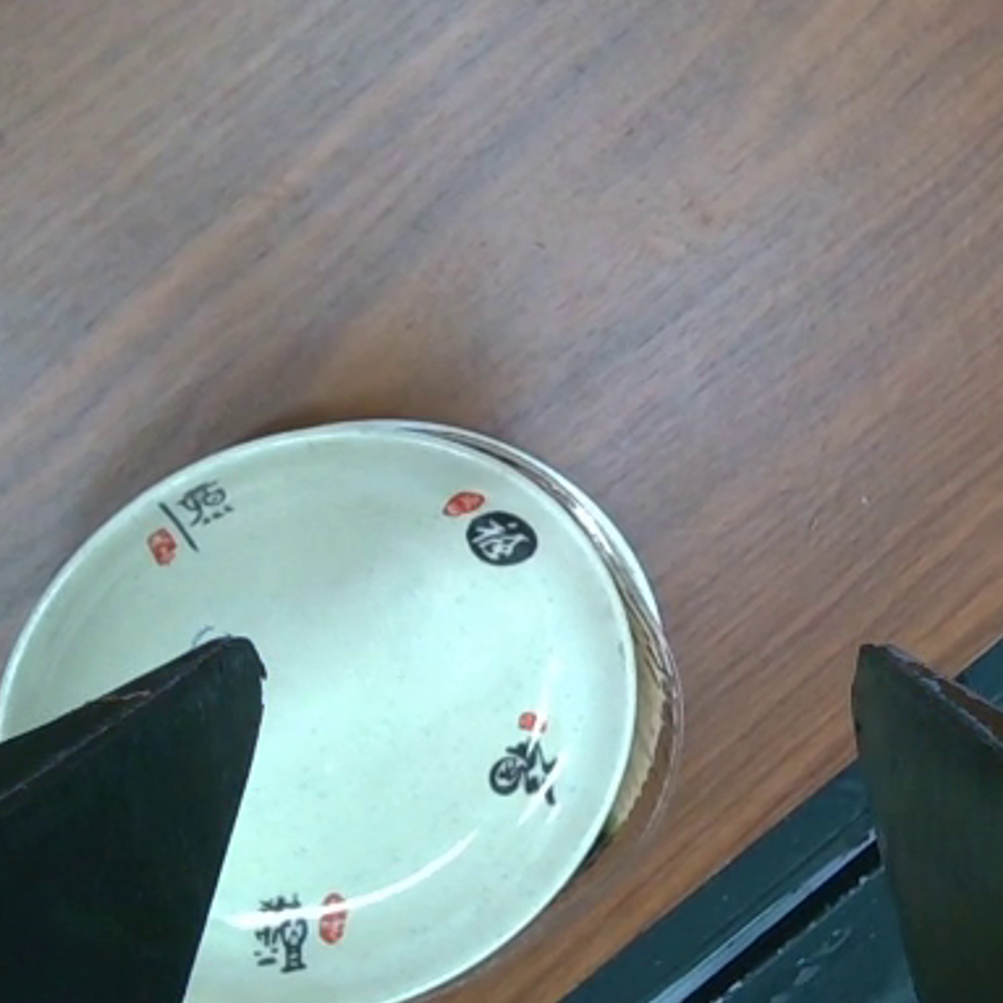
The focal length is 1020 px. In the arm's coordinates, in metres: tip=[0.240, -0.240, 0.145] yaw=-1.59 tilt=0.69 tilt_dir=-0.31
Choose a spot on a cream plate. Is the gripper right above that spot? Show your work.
Cream plate: pixel (428, 608)
Where the gripper would land: (468, 510)
Offset right in the image: about -0.010 m
Offset up in the image: about -0.027 m
Image right, in the arm's axes = (cos(yaw), sin(yaw)) = (cos(-1.59), sin(-1.59)) = (-0.019, -1.000)
Image up, in the arm's axes = (-sin(yaw), cos(yaw)) = (1.000, -0.019)
Move = offset right * image right + offset up * image up = -0.010 * (-0.019, -1.000) + (-0.027) * (1.000, -0.019) = (-0.027, 0.011) m
Goal = tip + move = (0.240, -0.240) + (-0.027, 0.011) = (0.213, -0.229) m
Length of the move = sqrt((-0.027)^2 + 0.011^2) = 0.029 m
Lined up (within 0.02 m)? 0.029 >= 0.02, so no
